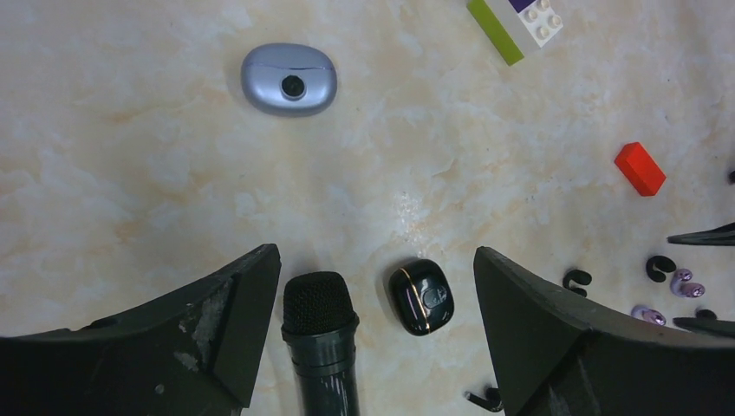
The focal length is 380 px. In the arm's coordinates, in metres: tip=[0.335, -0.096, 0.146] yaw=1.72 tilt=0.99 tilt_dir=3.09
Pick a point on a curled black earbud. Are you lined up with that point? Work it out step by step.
Curled black earbud: at (660, 263)
Going straight down, the gripper lands at: (322, 250)
Offset right in the picture ≈ 0.336 m
Offset up in the picture ≈ -0.016 m
Picture right, in the arm's axes = (cos(yaw), sin(yaw)) = (cos(1.72), sin(1.72)) = (-0.149, 0.989)
Picture up, in the arm's axes = (-sin(yaw), cos(yaw)) = (-0.989, -0.149)
Move = offset right * picture right + offset up * picture up = 0.336 * (-0.149, 0.989) + (-0.016) * (-0.989, -0.149) = (-0.034, 0.335) m
Goal = tip + move = (0.335, -0.096) + (-0.034, 0.335) = (0.301, 0.239) m
Distance to move = sqrt((-0.034)^2 + 0.335^2) = 0.337 m
Lined up (within 0.02 m)? 0.337 >= 0.02, so no
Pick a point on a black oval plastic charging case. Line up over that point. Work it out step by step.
Black oval plastic charging case: at (422, 299)
Going straight down, the gripper lands at: (322, 250)
Offset right in the picture ≈ 0.069 m
Offset up in the picture ≈ -0.035 m
Picture right, in the arm's axes = (cos(yaw), sin(yaw)) = (cos(1.72), sin(1.72)) = (-0.149, 0.989)
Picture up, in the arm's axes = (-sin(yaw), cos(yaw)) = (-0.989, -0.149)
Move = offset right * picture right + offset up * picture up = 0.069 * (-0.149, 0.989) + (-0.035) * (-0.989, -0.149) = (0.024, 0.073) m
Goal = tip + move = (0.335, -0.096) + (0.024, 0.073) = (0.359, -0.023) m
Distance to move = sqrt(0.024^2 + 0.073^2) = 0.077 m
Lined up already (within 0.02 m)? 0.077 >= 0.02, so no
